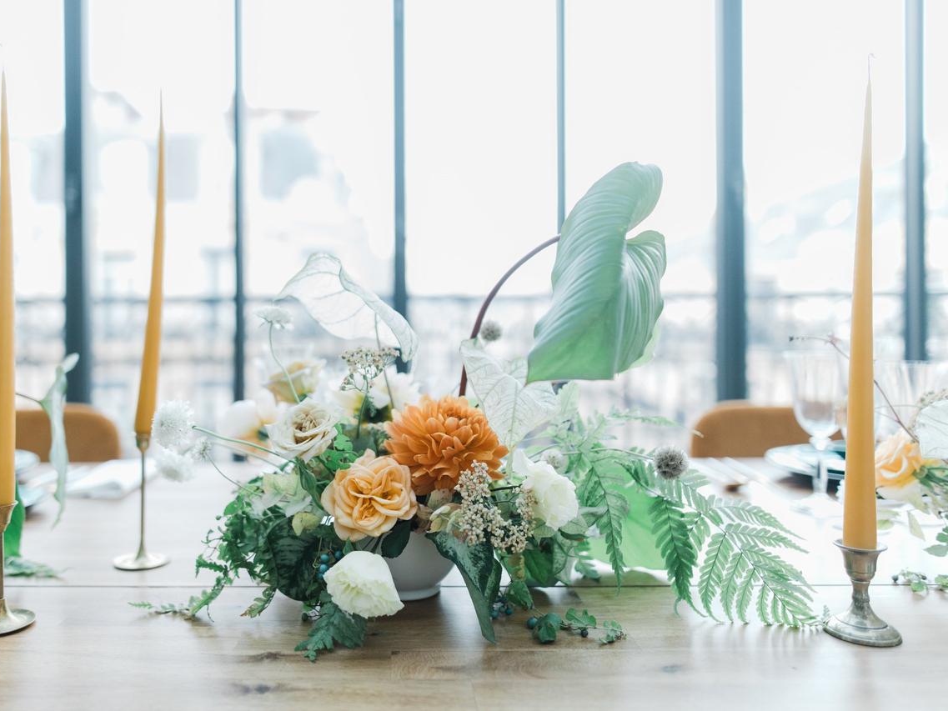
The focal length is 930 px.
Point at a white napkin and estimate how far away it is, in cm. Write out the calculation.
Position in the image: (110, 479)
Edges: (67, 493), (154, 467)
Span in pixels = √((154 − 67)² + (493 − 467)²) = 91 px
Actual span ≈ 11.7 cm
Distance from the camera = focal length × actual span ÷ span in pixels = 930 × 11.7 ÷ 91 = 119.6 cm
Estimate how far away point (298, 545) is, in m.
0.690
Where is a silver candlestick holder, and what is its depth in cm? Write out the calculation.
Position in the image: (141, 548)
Edges: (140, 569), (144, 434)
Span in pixels = √((144 − 140)² + (569 − 434)²) = 135 px
Actual span ≈ 12.2 cm
Distance from the camera = focal length × actual span ÷ span in pixels = 930 × 12.2 ÷ 135 = 84.0 cm
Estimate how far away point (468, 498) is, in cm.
64.3
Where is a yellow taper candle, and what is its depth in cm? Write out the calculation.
Position in the image: (863, 368)
Edges: (860, 547), (869, 79)
Span in pixels = √((869 − 860)² + (547 − 79)²) = 468 px
Actual span ≈ 31.6 cm
Distance from the camera = focal length × actual span ÷ span in pixels = 930 × 31.6 ÷ 468 = 62.8 cm
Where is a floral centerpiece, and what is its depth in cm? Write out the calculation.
Position in the image: (479, 463)
Edges: (175, 468), (762, 510)
Span in pixels = √((762 − 175)² + (510 − 468)²) = 589 px
Actual span ≈ 43.1 cm
Distance from the camera = focal length × actual span ÷ span in pixels = 930 × 43.1 ÷ 589 = 68.1 cm
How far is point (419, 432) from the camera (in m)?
0.673
